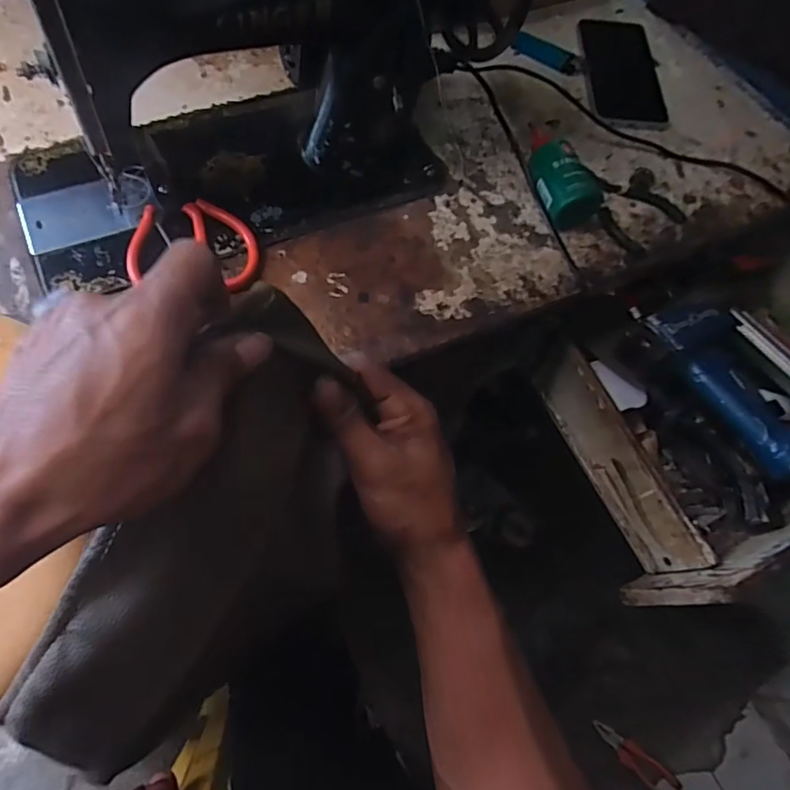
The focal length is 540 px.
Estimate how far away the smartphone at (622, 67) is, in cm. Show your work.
Edge pixels: (608, 20), (633, 127)
Real size parallel to the image plane ≈ 12.1 cm
Size in the image = sqrt((633 - 608)^2 + (127 - 20)^2) = 110 px
Depth = focal length * real size / size in the image = 540 * 12.1 / 110 = 59.4 cm
